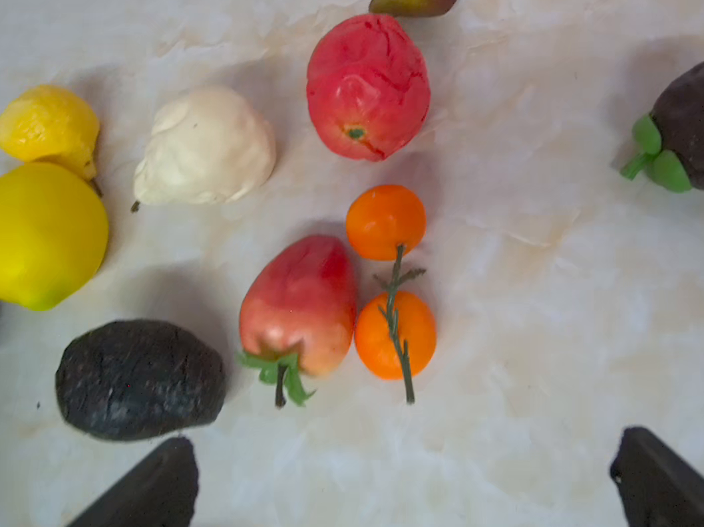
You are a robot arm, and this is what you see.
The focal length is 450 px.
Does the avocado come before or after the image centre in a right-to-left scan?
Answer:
After
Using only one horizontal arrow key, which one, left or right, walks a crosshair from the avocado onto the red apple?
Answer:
Right
